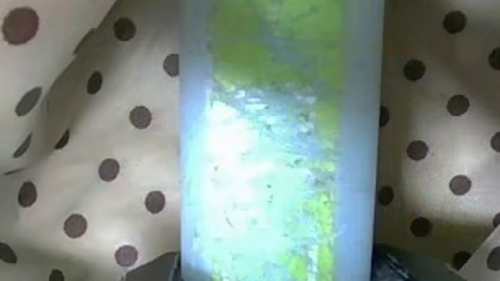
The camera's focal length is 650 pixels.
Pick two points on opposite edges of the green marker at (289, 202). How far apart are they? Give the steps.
Physical size ≈ 2.5 cm
Endpoints: (183, 197), (373, 206)
Size in the image = sqrt((373 - 183)^2 + (206 - 197)^2) = 190 px
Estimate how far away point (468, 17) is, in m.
0.098
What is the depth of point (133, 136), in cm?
10.5
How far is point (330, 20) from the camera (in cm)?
7.8
